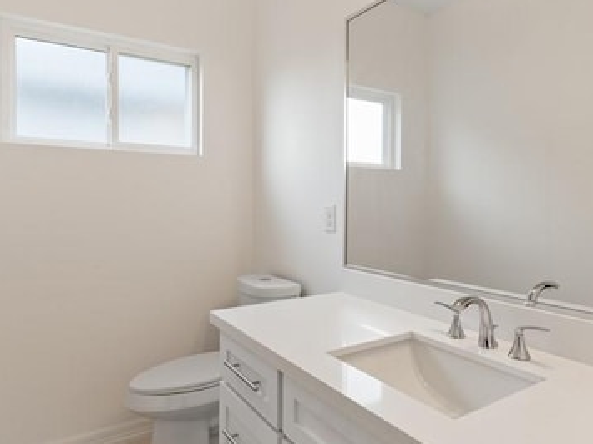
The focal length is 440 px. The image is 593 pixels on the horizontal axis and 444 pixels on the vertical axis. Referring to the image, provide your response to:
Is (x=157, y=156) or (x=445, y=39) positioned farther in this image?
(x=157, y=156)

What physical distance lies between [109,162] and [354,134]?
124 centimetres

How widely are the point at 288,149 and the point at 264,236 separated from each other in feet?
1.75

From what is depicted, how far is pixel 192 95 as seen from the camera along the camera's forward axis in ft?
8.22

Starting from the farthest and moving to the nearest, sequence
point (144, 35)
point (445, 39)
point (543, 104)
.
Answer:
point (144, 35), point (445, 39), point (543, 104)

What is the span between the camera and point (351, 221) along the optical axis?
178cm

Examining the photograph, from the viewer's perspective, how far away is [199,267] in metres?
2.48

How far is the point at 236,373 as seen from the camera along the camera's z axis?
1.36m

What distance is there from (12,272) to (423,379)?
1833mm

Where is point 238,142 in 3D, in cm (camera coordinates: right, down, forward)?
(-31, -46, 255)

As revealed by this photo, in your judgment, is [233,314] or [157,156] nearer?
[233,314]

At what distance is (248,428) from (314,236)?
94 cm

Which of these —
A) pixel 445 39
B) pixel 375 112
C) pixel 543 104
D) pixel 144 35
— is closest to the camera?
pixel 543 104

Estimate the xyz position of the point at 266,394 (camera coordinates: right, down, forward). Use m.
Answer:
(-0.07, 0.44, 1.18)

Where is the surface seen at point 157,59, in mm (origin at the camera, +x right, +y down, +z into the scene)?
(-719, -877, 2436)

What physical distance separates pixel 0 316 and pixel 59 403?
480 millimetres

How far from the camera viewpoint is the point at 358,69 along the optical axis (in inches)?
67.2

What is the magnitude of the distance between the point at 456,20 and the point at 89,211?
182 centimetres

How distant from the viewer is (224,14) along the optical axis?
2.48 m

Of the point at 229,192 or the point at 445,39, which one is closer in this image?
the point at 445,39

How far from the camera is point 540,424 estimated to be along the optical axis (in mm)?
683

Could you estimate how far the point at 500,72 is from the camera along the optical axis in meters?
1.16

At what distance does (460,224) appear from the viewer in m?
1.30
